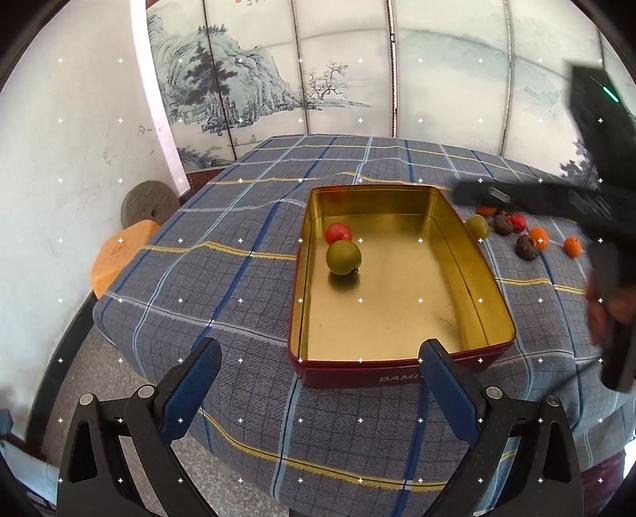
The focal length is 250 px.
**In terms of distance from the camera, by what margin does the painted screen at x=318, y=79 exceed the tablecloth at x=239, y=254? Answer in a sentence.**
Behind the tablecloth at x=239, y=254, at a greater camera distance, sits the painted screen at x=318, y=79, by 59.0cm.

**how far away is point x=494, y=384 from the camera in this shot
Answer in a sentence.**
By my estimate, point x=494, y=384 is 15.2cm from the camera.

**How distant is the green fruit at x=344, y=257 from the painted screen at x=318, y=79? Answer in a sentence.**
The distance separating the painted screen at x=318, y=79 and the green fruit at x=344, y=257 is roughly 108.6cm.

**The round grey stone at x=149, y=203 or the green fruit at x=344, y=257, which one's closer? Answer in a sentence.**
Between the round grey stone at x=149, y=203 and the green fruit at x=344, y=257, the nearer to the camera turns out to be the green fruit.

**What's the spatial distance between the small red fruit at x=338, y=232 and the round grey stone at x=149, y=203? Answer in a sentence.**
The 3D distance between the small red fruit at x=338, y=232 and the round grey stone at x=149, y=203 comes to 152.4cm.

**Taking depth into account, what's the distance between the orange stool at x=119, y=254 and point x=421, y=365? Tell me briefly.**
From the orange stool at x=119, y=254 to point x=421, y=365 it is 88.6cm.

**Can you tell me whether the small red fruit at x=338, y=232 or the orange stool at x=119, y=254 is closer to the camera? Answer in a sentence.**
When the small red fruit at x=338, y=232 and the orange stool at x=119, y=254 are compared by distance to the camera, the closer is the small red fruit.

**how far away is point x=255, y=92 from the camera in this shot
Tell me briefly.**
The distance between the lens and point x=255, y=92 is 101.4cm.

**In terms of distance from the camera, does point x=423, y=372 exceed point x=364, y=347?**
Nope

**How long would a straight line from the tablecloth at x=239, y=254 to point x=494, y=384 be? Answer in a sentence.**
The 3D distance between the tablecloth at x=239, y=254 and point x=494, y=384 comes to 31.5cm.

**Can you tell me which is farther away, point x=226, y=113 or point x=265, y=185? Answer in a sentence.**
In terms of distance to the camera, between point x=226, y=113 and point x=265, y=185 the larger belongs to point x=226, y=113.

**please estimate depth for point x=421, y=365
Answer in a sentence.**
Relative to the camera, point x=421, y=365 sits at a depth of 10.5cm.

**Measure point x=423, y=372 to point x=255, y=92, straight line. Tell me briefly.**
Between point x=423, y=372 and point x=255, y=92, the distance is 139.7cm.

